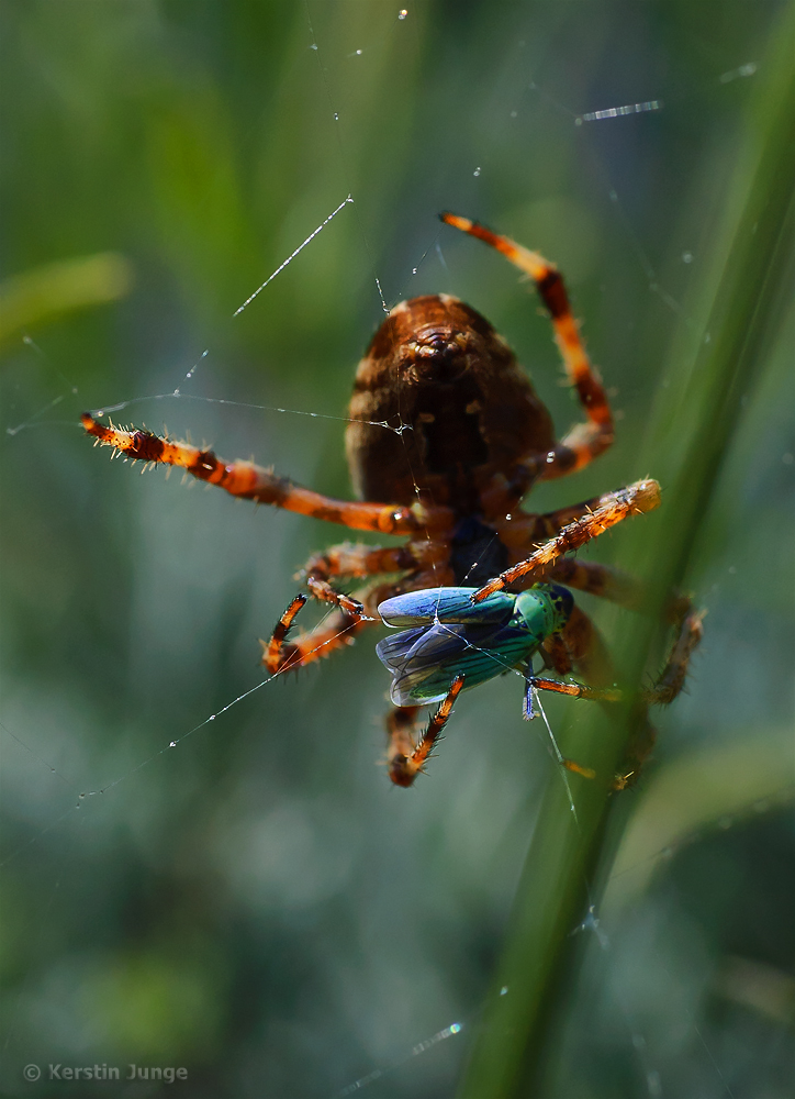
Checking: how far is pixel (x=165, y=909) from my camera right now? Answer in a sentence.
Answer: It's 6.5 cm away.
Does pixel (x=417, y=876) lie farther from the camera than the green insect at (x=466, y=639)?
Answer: Yes
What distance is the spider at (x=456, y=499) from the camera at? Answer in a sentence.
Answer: The depth is 5.1 cm.
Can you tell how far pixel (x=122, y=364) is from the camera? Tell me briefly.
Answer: Roughly 6.7 cm from the viewpoint.
